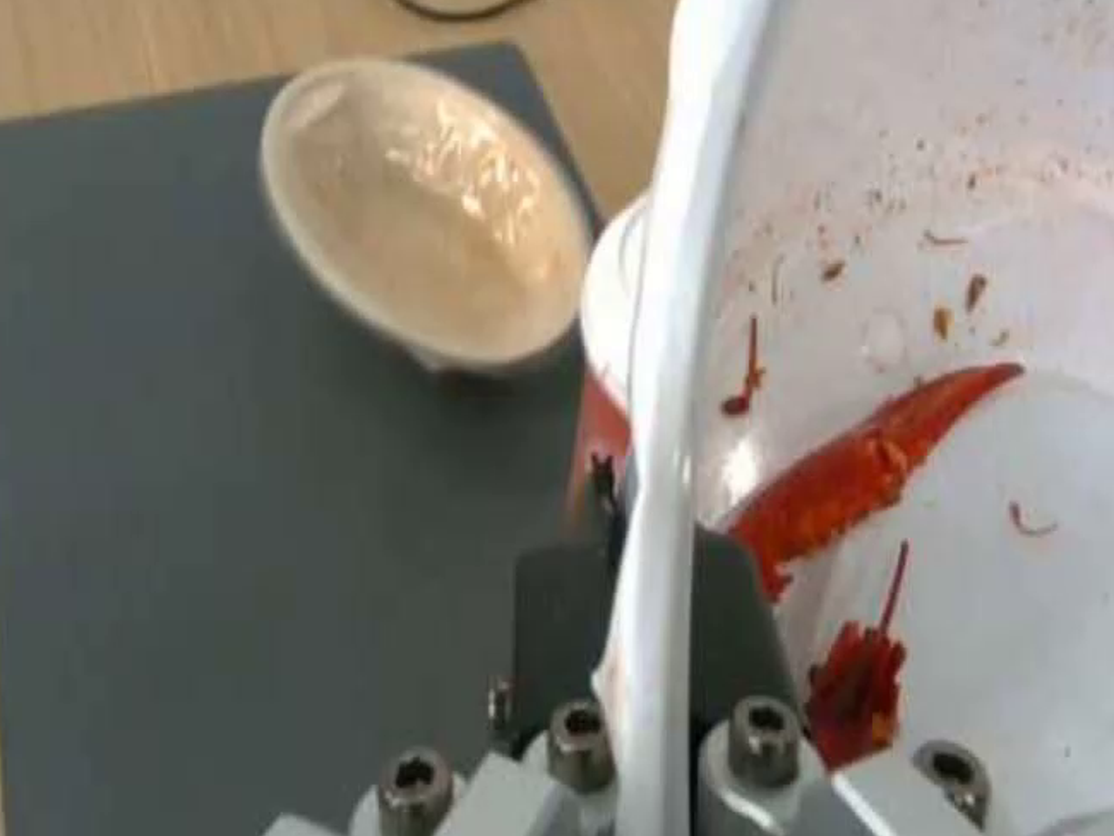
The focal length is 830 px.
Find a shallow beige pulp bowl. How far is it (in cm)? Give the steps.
Pixel: (425, 209)
Endpoints: (350, 311), (500, 110)
Apparent size = √((500 − 350)² + (311 − 110)²) = 251 px
Real size ≈ 15.1 cm
Depth = focal length × real size ÷ apparent size = 830 × 15.1 ÷ 251 = 49.9 cm
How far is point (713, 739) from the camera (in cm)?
9.9
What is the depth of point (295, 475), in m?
0.465
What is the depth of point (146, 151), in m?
0.553
